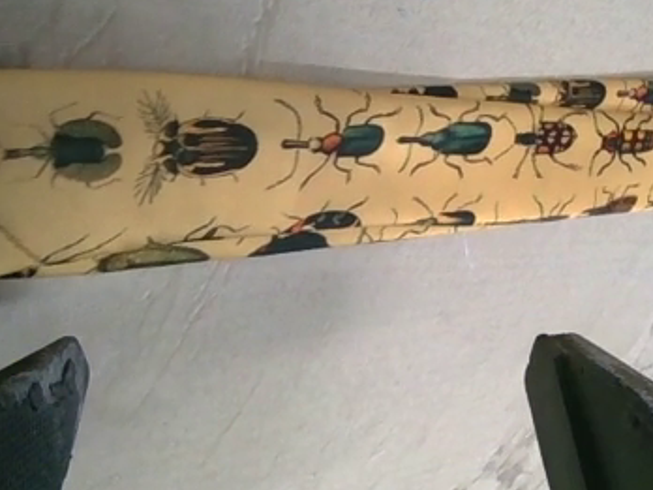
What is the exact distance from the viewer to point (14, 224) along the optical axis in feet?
0.438

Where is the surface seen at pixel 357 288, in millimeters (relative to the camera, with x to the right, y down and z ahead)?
(9, 12, 223)

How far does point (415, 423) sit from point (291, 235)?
126 millimetres

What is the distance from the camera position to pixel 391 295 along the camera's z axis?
0.771 feet

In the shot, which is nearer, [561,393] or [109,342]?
[561,393]

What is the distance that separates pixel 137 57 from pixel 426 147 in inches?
2.99

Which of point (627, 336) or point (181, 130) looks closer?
point (181, 130)

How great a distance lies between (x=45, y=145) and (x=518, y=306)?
0.193m

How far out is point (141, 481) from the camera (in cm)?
21.2

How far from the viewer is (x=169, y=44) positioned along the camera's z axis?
0.151m

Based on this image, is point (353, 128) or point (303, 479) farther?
point (303, 479)

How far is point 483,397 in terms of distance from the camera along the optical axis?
0.992 feet

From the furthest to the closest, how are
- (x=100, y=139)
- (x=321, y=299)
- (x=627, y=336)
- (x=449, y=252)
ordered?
1. (x=627, y=336)
2. (x=449, y=252)
3. (x=321, y=299)
4. (x=100, y=139)

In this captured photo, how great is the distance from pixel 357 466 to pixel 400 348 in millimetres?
49

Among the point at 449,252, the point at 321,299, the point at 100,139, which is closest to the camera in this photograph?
the point at 100,139

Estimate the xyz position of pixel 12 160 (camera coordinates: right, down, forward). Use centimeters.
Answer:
(-4.9, -1.3, 12.9)

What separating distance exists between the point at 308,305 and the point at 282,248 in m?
0.033

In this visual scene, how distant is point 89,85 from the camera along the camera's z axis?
13.7 centimetres

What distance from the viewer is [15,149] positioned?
12.9cm

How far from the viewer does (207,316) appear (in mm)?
194

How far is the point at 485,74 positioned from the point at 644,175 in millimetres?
84

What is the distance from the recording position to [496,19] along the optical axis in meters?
0.200

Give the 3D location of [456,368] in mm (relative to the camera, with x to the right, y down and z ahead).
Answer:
(46, 43, 280)
